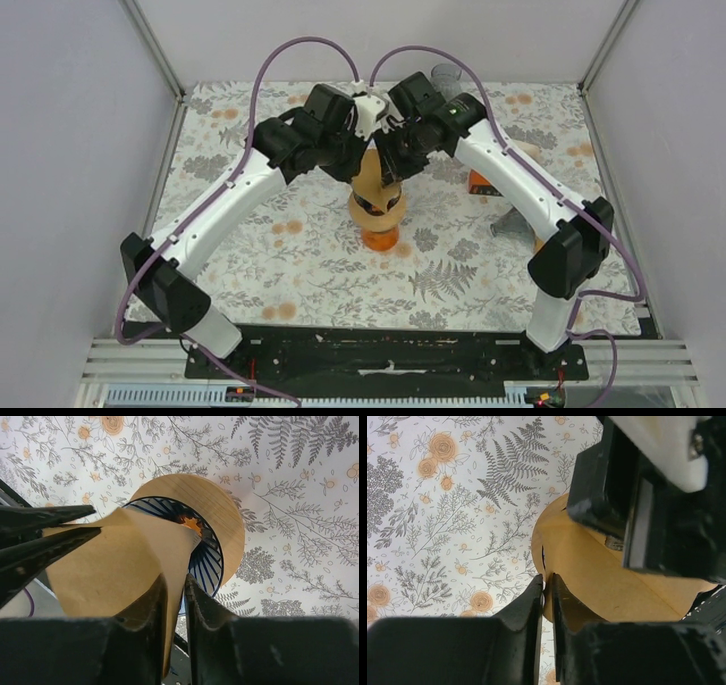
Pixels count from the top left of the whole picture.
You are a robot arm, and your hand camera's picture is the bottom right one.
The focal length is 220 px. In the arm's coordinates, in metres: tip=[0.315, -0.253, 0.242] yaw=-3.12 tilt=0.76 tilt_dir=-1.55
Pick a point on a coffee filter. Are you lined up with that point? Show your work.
Coffee filter: pixel (603, 579)
Where the gripper would land if lowered straight down: (549, 548)
Offset right in the picture: about 0.045 m
Offset up in the picture: about -0.006 m
Picture right, in the arm's axes = (cos(yaw), sin(yaw)) = (cos(-3.12), sin(-3.12)) = (-1.000, -0.022)
Picture up, in the arm's axes = (-sin(yaw), cos(yaw)) = (0.022, -1.000)
Move = offset right * picture right + offset up * picture up = 0.045 * (-1.000, -0.022) + (-0.006) * (0.022, -1.000) = (-0.045, 0.005) m
New position = tip + move = (0.315, -0.253) + (-0.045, 0.005) = (0.270, -0.248) m
Distance to move = sqrt((-0.045)^2 + 0.005^2) = 0.045 m
Lined up (within 0.02 m)? 0.045 >= 0.02, so no
